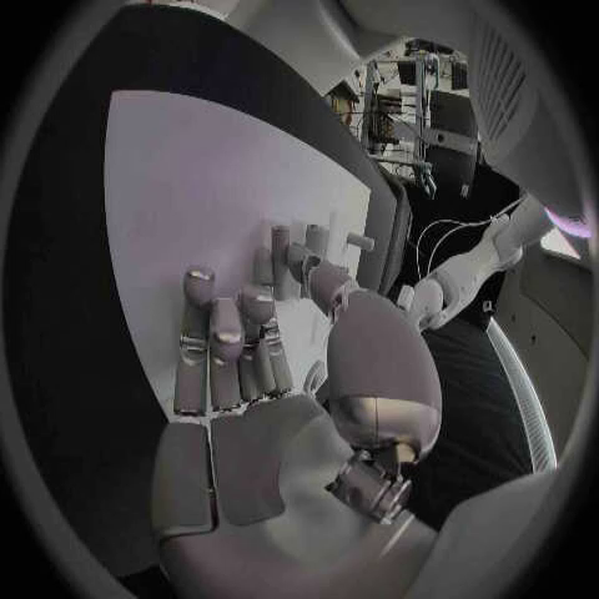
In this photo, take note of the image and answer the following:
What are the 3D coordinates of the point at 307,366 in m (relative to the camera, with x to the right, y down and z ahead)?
(0.022, 0.095, 0.283)

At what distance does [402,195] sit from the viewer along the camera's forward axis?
0.79 meters

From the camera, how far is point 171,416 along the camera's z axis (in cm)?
11.2

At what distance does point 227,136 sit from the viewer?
0.09 m

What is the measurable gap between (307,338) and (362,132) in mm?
1151

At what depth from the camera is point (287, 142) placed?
0.12m

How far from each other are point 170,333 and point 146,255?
0.05 metres

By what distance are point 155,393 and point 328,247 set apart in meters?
0.23

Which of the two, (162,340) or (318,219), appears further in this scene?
(318,219)

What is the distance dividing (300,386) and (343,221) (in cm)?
23.4

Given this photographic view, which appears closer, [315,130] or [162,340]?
[162,340]

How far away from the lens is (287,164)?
0.433ft

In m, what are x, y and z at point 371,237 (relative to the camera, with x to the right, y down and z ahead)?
(0.192, -0.123, 0.389)

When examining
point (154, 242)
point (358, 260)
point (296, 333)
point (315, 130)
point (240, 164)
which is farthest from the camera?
point (358, 260)

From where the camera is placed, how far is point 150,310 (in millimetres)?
84

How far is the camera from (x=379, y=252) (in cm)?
50.7

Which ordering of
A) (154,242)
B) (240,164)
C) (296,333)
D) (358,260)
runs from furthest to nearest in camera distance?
1. (358,260)
2. (296,333)
3. (240,164)
4. (154,242)

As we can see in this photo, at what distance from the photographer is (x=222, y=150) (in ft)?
0.29

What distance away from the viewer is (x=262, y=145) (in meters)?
0.11

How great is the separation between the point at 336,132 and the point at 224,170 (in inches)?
6.39

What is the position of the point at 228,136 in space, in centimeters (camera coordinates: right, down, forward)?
(-4.5, -8.8, 8.8)

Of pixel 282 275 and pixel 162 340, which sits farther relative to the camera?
pixel 282 275

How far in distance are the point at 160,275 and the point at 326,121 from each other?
20.8 centimetres
